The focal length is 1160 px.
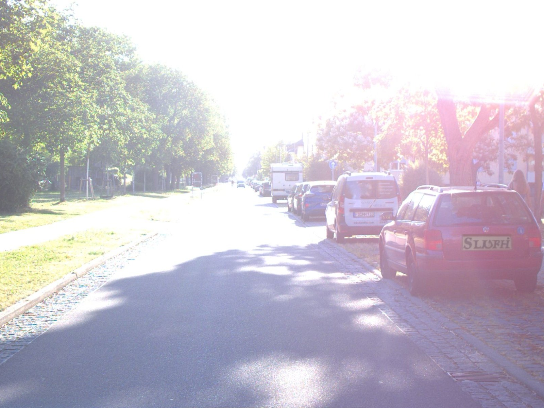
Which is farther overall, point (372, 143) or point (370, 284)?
point (372, 143)

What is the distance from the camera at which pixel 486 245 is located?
49.9 feet

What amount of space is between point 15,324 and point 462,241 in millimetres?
5818

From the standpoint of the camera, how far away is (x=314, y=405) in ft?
27.1

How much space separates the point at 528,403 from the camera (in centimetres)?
859

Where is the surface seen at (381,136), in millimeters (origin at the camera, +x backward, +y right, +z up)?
(-62888, 5887, 3627)

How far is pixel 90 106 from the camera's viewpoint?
155 feet

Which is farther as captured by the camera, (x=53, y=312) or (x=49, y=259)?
(x=49, y=259)

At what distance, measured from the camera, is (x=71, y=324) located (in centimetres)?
1286

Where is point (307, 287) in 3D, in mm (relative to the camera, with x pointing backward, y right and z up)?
(-17236, 521, -1219)

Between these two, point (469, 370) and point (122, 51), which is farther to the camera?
point (122, 51)

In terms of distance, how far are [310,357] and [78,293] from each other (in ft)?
22.3

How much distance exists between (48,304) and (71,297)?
2.93ft

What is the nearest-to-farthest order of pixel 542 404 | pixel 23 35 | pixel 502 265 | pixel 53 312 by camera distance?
pixel 542 404, pixel 53 312, pixel 502 265, pixel 23 35

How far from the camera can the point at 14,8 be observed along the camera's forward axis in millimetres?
23540

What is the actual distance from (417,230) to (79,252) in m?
9.37

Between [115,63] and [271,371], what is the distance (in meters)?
46.9

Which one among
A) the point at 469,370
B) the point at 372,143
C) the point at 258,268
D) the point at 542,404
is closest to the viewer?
the point at 542,404

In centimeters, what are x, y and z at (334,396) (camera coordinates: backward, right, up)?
(-862, 46, -142)

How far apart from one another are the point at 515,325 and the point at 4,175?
32020mm

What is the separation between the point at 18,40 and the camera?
23.7 m

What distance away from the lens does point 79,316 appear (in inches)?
533

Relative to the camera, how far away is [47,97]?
4408 centimetres
